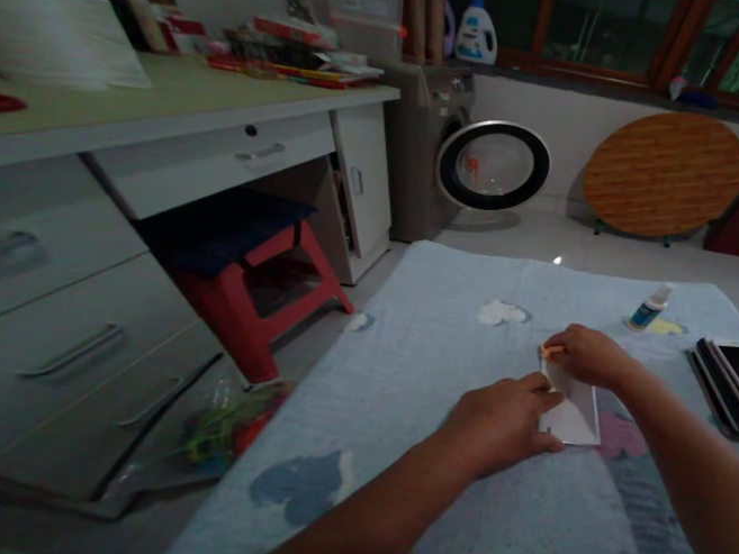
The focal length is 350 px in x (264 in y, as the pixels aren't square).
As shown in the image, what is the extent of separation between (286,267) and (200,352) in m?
0.669

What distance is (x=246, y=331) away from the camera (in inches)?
39.20

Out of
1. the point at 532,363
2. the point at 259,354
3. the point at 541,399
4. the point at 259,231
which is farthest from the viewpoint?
the point at 259,354

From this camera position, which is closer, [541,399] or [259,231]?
[541,399]

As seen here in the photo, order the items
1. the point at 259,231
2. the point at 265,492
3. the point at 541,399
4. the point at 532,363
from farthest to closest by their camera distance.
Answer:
1. the point at 259,231
2. the point at 532,363
3. the point at 265,492
4. the point at 541,399

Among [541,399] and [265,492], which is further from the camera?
[265,492]

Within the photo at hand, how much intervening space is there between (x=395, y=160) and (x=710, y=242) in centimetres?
190.9

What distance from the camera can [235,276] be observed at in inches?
35.03

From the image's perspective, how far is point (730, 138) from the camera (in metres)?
1.104

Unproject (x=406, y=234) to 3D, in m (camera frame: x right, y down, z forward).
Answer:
(0.154, -0.242, 1.590)

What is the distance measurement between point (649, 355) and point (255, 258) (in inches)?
32.04

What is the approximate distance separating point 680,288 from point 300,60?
3.578 feet

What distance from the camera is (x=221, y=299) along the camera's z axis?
88.5 centimetres

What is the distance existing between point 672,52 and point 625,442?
2.035 m

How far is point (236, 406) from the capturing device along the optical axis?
903 millimetres

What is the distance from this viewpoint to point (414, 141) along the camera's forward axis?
4.081ft

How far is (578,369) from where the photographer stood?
0.307m

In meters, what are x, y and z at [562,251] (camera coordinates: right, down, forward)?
(1.038, -0.193, 1.778)

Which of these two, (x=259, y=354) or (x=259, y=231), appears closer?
(x=259, y=231)

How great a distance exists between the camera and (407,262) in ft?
2.043

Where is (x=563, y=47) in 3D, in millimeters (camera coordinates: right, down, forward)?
(1179, -2043, 1982)

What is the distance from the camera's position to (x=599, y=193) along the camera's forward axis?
5.120ft

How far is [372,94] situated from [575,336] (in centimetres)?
104.1
